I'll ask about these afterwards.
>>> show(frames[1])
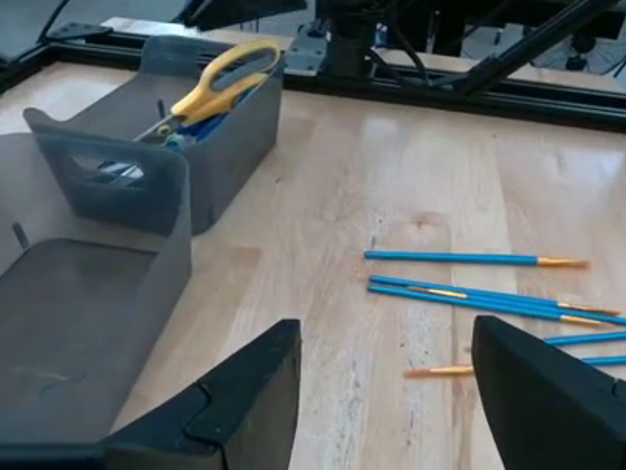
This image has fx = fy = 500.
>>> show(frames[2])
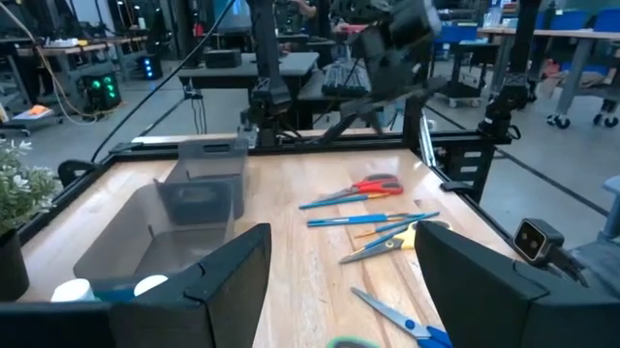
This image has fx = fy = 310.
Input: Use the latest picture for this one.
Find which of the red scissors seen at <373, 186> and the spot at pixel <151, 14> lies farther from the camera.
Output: The spot at pixel <151, 14>.
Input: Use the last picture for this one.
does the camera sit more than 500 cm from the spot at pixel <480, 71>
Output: No.
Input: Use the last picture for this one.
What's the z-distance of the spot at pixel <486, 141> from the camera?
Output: 80.9 cm.
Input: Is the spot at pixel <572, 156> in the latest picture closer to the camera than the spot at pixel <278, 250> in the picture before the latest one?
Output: No.
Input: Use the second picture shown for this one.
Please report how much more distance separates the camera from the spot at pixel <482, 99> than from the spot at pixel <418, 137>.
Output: 329.4 cm.
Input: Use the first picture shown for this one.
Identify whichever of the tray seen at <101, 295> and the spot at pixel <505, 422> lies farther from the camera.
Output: The tray seen at <101, 295>.
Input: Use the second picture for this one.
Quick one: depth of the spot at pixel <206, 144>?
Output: 64.4 cm.
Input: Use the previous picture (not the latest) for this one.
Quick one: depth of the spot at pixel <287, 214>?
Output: 41.0 cm.
